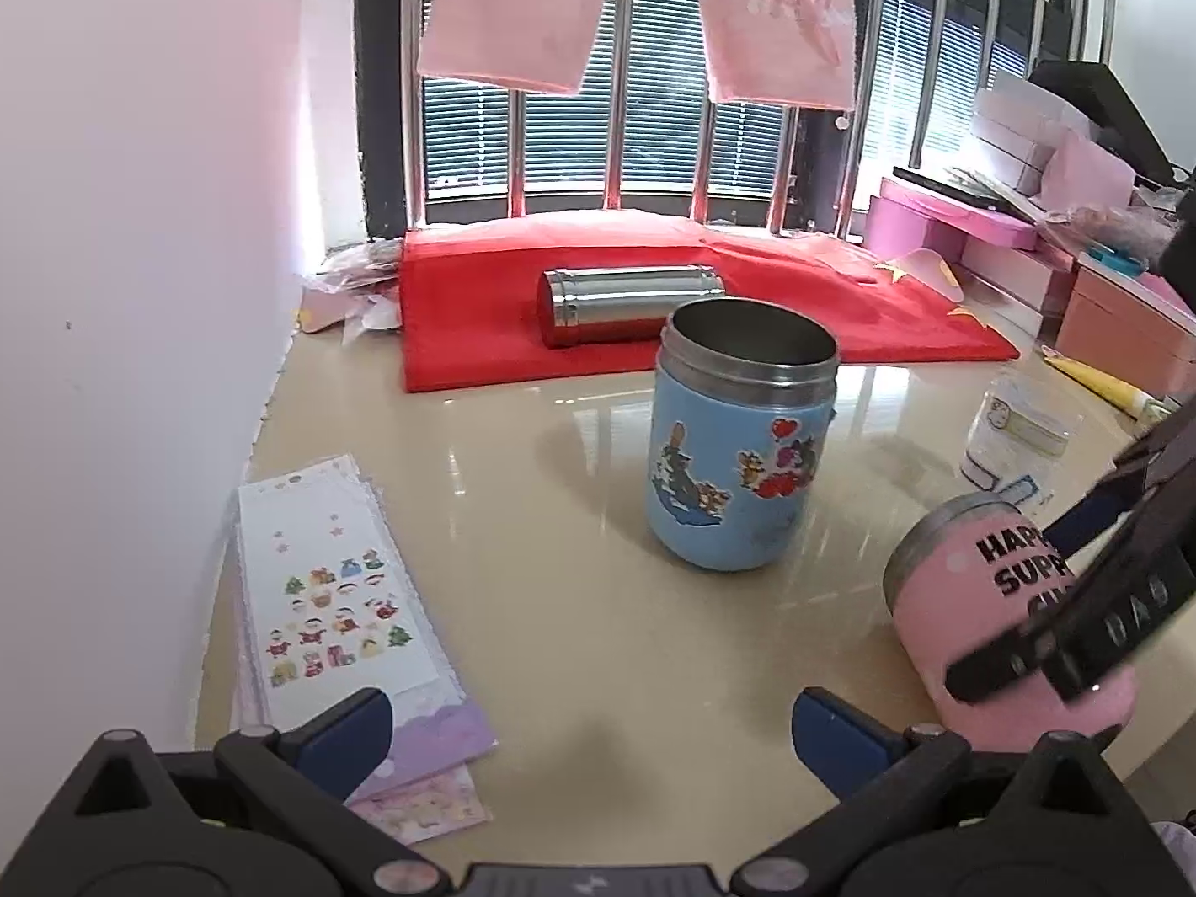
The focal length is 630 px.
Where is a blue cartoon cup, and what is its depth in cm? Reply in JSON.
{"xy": [744, 400], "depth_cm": 23.4}
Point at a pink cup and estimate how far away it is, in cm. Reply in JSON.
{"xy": [973, 567], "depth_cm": 20.4}
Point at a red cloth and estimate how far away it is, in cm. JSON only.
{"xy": [467, 282], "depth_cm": 51.4}
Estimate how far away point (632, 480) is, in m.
0.357
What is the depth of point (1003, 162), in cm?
67.7
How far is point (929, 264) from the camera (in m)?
0.726
